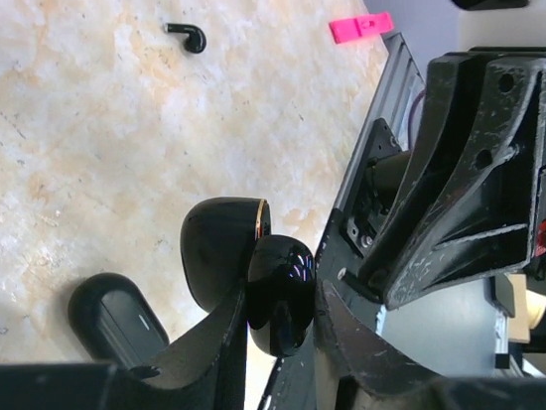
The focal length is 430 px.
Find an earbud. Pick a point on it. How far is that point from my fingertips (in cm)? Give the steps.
Where the fingertips would meet: pixel (282, 291), depth ≈ 14.9 cm
Earbud: pixel (196, 42), depth ≈ 31.5 cm
Forward = object depth - fingertip depth = 31.5 - 14.9 = 16.6 cm
Right of the fingertips ≈ -6.4 cm
Down from the fingertips ≈ -16.2 cm
Total distance = √(forward² + right² + down²) = √(16.6² + (-6.4)² + (-16.2)²) = 24.1 cm
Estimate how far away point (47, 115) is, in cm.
23.1
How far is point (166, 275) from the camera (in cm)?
27.3
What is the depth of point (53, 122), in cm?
23.2
